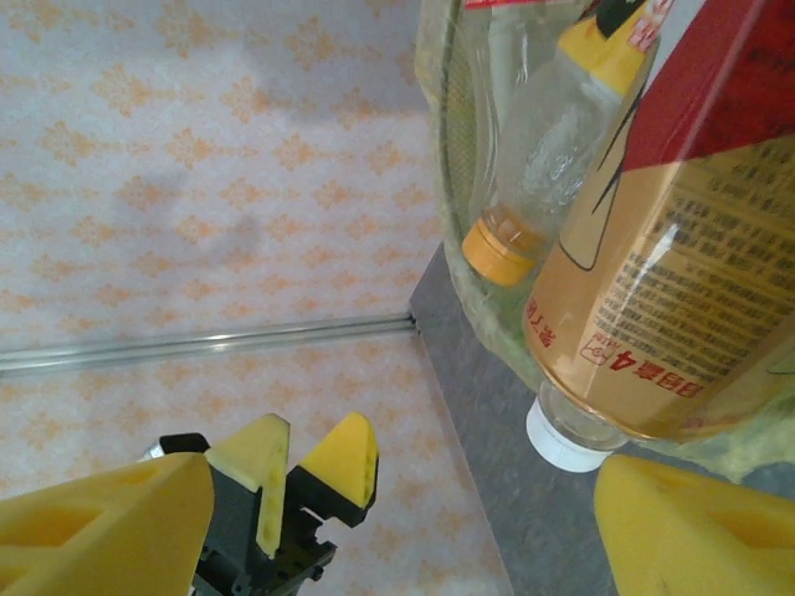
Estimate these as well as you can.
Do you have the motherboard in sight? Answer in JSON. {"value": false}
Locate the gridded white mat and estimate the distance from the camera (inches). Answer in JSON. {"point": null, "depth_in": null}
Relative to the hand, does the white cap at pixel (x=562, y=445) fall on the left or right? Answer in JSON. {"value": "right"}
